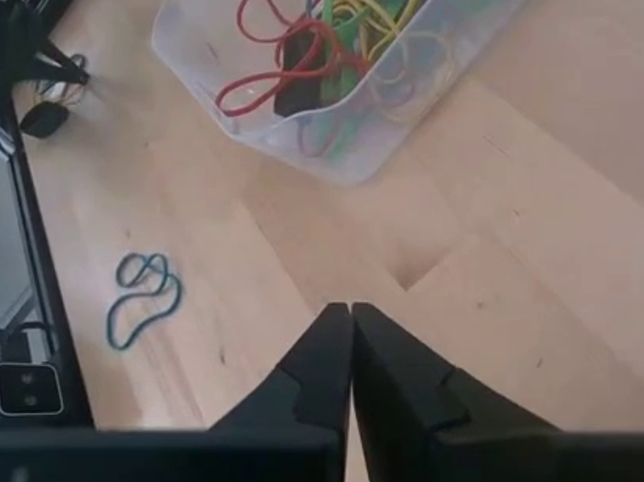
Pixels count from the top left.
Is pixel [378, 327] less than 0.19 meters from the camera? yep
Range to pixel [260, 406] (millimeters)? 62 millimeters
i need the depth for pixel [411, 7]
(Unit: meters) 0.261 meters
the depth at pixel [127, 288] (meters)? 0.366 meters
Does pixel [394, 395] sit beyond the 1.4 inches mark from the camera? yep
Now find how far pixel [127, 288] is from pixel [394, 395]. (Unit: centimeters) 33.0 centimeters
